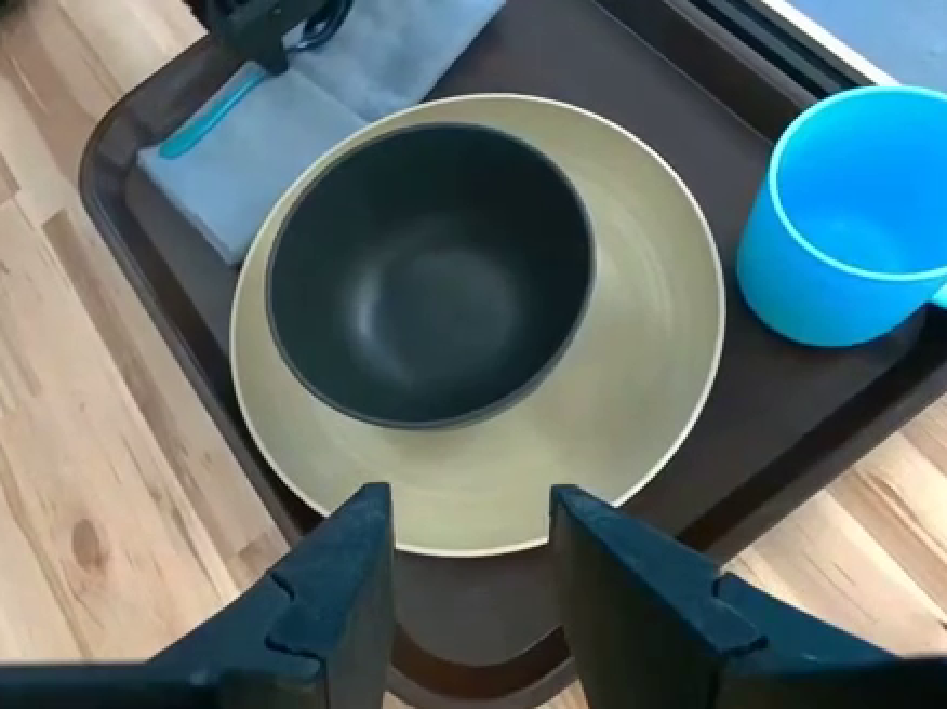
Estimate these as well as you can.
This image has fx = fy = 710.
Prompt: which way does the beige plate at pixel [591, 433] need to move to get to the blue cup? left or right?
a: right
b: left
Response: a

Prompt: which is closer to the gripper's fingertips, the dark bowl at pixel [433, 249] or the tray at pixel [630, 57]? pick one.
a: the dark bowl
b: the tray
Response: a

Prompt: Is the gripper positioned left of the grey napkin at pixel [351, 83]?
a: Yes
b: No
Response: b

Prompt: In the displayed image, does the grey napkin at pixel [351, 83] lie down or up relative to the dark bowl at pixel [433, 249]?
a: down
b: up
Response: b

